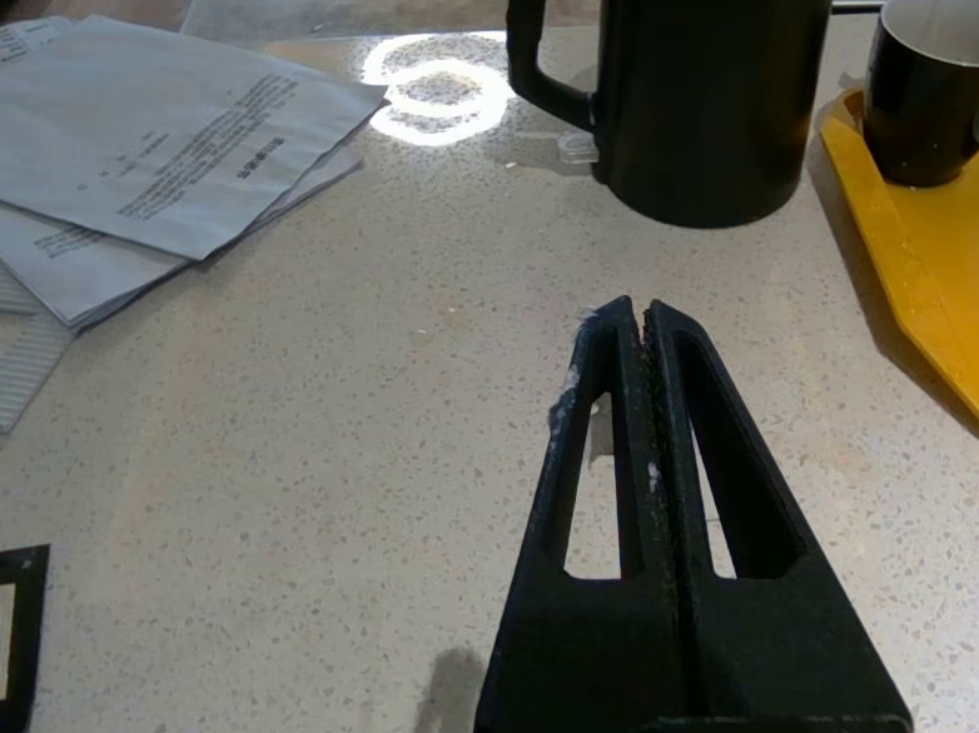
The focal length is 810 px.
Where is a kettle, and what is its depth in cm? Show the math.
Position in the image: (694, 114)
Edges: (510, 65), (819, 65)
Apparent span = 819 - 510 = 309 px
Actual span ~ 17.6 cm
Distance = focal length * actual span / apparent span = 810 * 17.6 / 309 = 46.1 cm
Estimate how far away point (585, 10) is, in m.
2.193
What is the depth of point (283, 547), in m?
0.378
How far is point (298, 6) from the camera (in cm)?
223.6
